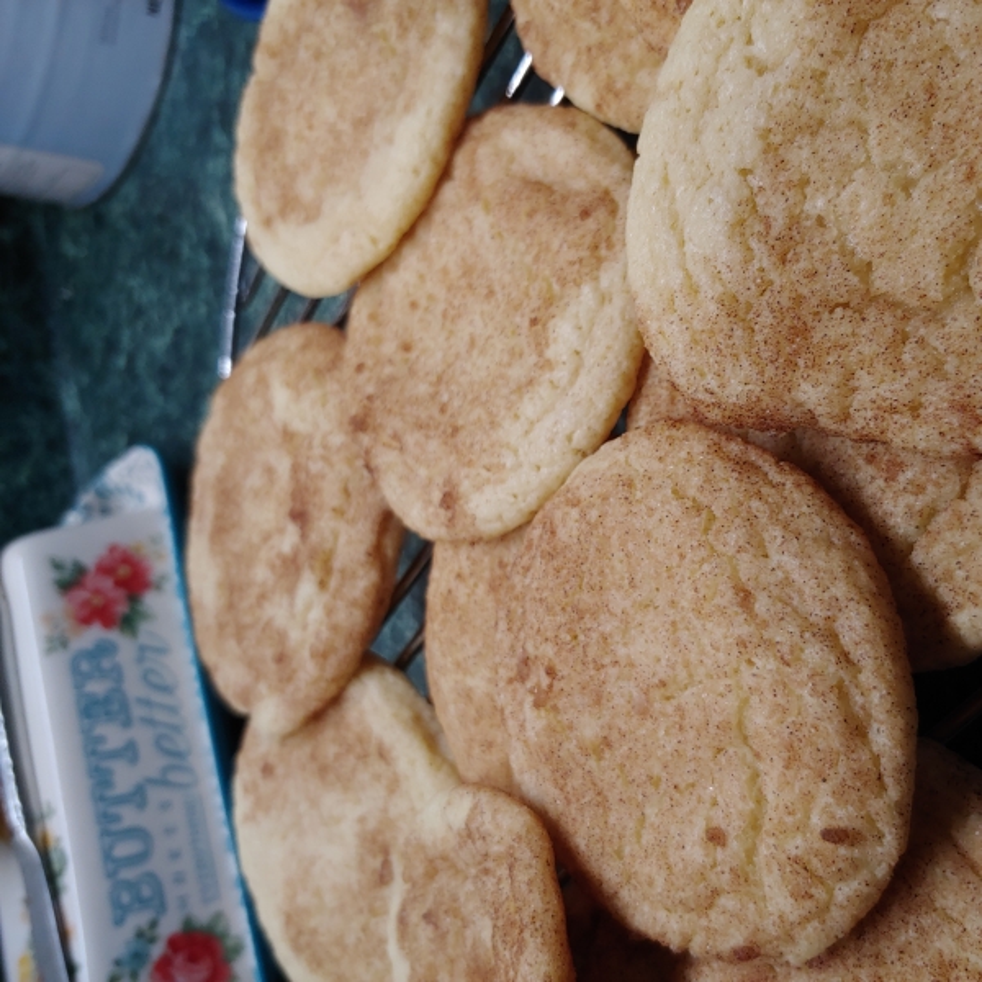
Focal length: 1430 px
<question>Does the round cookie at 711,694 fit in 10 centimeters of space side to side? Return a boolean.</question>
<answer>True</answer>
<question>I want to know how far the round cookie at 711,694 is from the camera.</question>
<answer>Around 21.3 centimeters.</answer>
